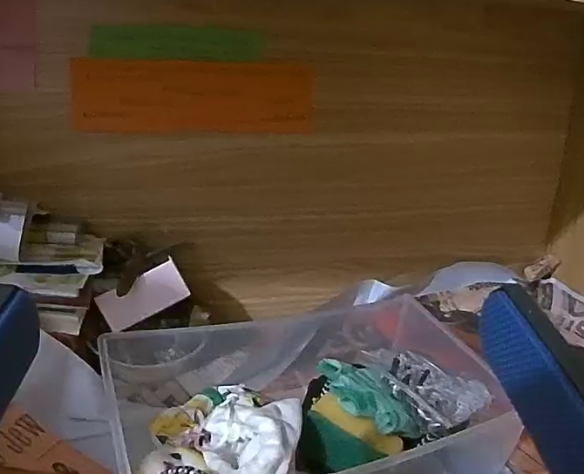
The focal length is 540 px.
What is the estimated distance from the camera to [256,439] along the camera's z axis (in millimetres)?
287

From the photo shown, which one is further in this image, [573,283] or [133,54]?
[573,283]

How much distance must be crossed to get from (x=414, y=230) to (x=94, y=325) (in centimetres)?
32.5

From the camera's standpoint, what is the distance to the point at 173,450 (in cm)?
31.4

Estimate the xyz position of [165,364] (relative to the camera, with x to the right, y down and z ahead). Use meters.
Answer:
(-0.097, 0.103, 0.406)

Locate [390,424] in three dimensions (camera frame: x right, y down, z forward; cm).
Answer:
(6.2, 11.9, 31.8)

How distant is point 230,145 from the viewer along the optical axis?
45.6cm

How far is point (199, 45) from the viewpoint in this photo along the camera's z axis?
0.41 m

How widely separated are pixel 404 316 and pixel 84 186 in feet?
0.97

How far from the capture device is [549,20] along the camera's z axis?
488 millimetres

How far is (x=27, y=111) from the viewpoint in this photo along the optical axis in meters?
0.40

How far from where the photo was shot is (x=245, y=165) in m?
0.47

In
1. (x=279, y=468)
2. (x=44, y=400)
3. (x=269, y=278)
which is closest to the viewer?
(x=279, y=468)

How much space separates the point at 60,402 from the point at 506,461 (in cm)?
33.3

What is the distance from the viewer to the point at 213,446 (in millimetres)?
311

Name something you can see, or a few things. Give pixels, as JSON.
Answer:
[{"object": "clear plastic bin", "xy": [470, 453]}]

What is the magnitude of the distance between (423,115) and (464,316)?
240mm

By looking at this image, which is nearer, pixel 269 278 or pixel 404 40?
pixel 404 40
